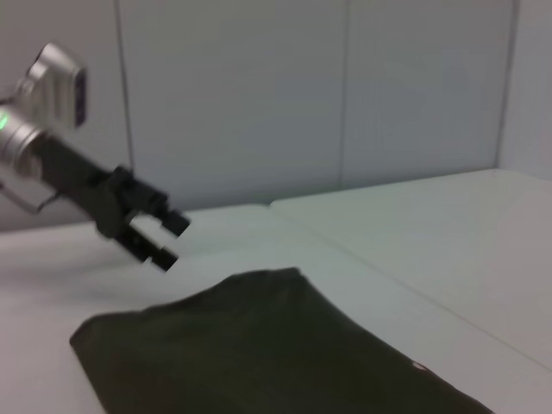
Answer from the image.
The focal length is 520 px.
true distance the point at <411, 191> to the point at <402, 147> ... 12.3 cm
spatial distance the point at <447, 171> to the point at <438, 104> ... 15.2 cm
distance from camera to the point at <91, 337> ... 46.9 cm
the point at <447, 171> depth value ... 114.5 cm
